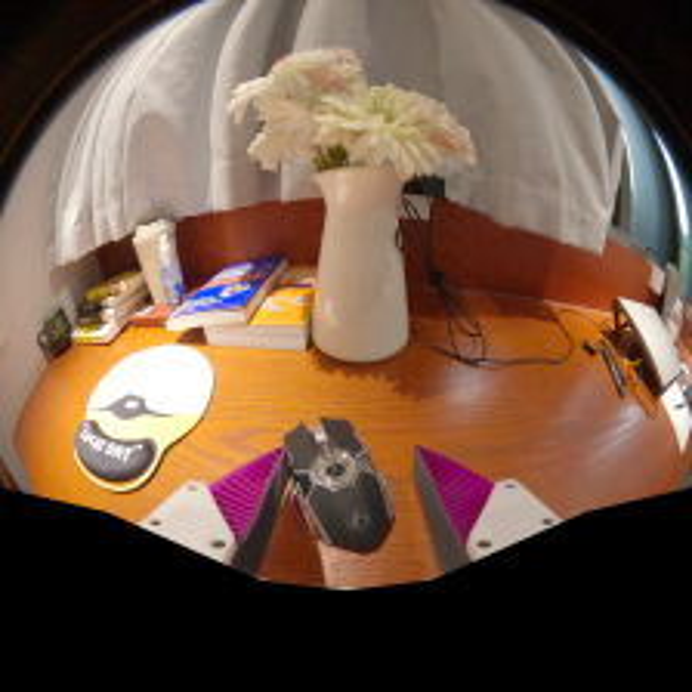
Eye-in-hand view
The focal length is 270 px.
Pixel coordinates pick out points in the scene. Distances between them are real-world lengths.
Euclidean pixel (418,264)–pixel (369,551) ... 46.3 centimetres.
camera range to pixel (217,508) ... 8.2 centimetres.
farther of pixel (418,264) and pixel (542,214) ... Pixel (418,264).
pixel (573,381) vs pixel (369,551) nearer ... Pixel (369,551).
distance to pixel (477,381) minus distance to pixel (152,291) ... -12.0 centimetres.
